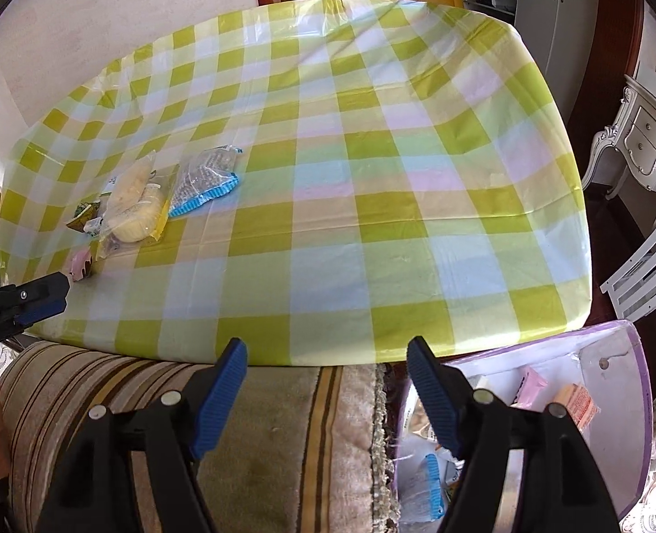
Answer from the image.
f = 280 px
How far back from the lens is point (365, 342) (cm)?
17.8

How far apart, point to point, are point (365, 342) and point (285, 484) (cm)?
10.3

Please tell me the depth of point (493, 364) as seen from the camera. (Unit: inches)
9.6

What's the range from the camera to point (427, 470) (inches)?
7.8

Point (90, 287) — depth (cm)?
22.7

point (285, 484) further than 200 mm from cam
no

